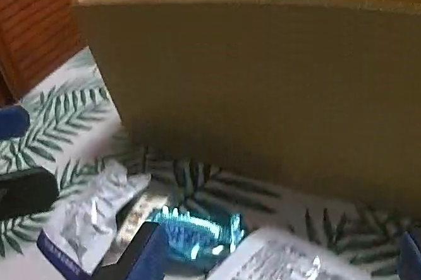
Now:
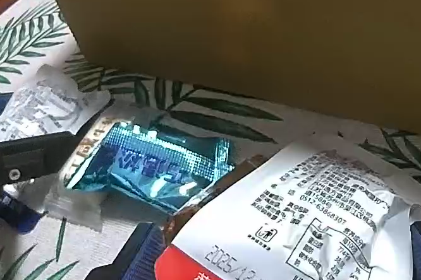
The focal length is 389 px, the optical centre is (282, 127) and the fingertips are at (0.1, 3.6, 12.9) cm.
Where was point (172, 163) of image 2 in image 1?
[202, 233]
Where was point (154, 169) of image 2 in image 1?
[191, 239]
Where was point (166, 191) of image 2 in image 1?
[202, 253]
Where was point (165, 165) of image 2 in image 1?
[198, 235]
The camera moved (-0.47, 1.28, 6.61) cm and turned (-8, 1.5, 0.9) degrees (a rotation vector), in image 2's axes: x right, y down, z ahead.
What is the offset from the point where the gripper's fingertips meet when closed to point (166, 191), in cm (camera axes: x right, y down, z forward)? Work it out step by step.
In image 1: (202, 253)
Lens distortion: small
Without the rotation = (202, 253) rotated by (8, -1.5, -0.9) degrees = (196, 197)
Shift in x = 196 − 166 = 30 px
Pixels from centre = 196 − 282 = -86 px
Depth = (focal length × move right − pixels from centre × move ahead) ÷ shift = (389 × (-0.47) − (-86) × 6.61) ÷ 30 = (-182.83 − (-568.46)) ÷ 30 = 385.63 ÷ 30 = 12.9 cm
Right of the camera ≈ -4.0 cm
Down from the camera ≈ 2.2 cm
From the fingertips = (right, down, depth) − fingertips = (-4.0, 2.2, 12.9) − (0.1, 3.6, 12.9) = (-4.1, -1.4, 0.0) cm
Is that point where the fingertips would close? maybe
